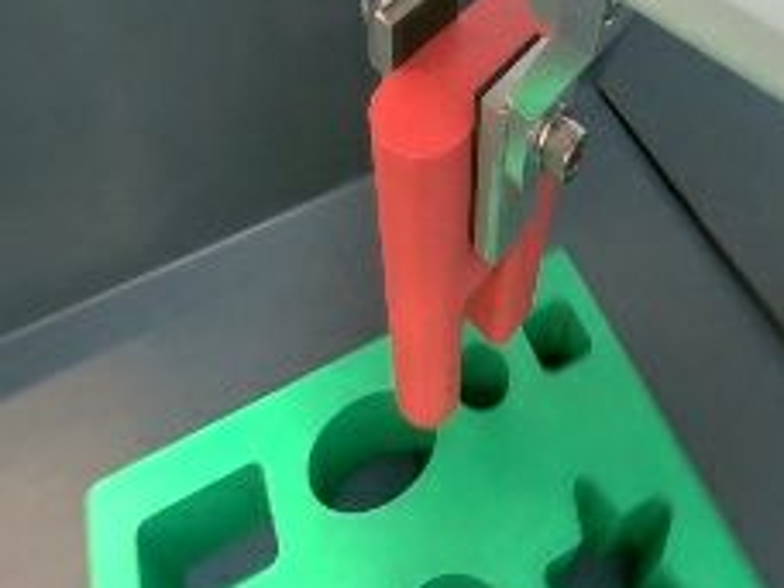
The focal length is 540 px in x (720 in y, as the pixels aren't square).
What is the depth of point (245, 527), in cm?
25.1
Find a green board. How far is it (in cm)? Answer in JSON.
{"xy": [555, 459], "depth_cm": 22.1}
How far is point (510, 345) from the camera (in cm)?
24.7
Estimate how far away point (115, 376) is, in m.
0.30
